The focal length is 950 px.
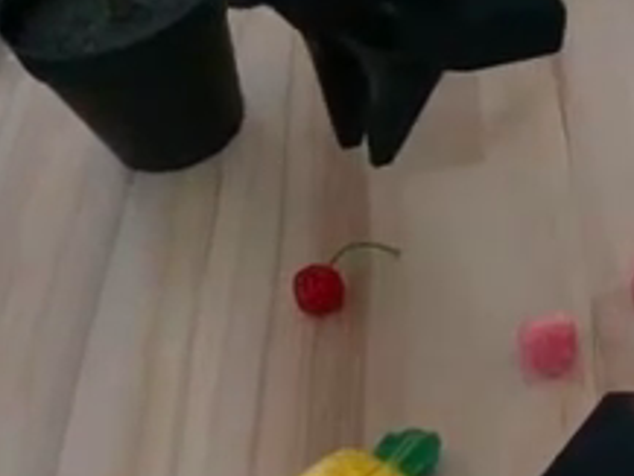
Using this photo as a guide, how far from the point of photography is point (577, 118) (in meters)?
0.546

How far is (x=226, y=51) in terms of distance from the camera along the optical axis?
57.0cm

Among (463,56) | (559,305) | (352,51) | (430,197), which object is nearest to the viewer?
(463,56)

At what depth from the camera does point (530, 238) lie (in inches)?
19.41

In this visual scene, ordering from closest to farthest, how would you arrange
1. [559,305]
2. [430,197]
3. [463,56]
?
1. [463,56]
2. [559,305]
3. [430,197]

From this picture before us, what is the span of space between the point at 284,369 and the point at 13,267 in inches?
7.29

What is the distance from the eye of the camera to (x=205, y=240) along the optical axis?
555 millimetres

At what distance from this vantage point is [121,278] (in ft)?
1.809

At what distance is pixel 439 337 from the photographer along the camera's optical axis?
0.464 m

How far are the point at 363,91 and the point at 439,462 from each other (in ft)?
0.571

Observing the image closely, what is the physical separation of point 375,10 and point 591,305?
0.179 m

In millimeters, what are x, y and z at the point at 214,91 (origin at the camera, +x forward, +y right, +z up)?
(574, -54, 82)

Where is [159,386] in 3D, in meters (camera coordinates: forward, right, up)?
(0.492, -0.074, -0.073)

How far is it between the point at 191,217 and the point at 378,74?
0.191 m

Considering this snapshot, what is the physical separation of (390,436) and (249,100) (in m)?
0.291

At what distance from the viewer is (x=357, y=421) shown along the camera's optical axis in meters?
0.445

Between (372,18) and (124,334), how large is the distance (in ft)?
0.744

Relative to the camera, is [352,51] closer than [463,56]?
No

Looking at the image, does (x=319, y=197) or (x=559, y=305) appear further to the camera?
(x=319, y=197)

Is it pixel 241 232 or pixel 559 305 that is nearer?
pixel 559 305

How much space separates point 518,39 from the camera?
1.198 feet

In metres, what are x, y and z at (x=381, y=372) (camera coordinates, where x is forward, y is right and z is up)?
(0.460, 0.031, -0.065)

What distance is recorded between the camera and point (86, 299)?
548 mm
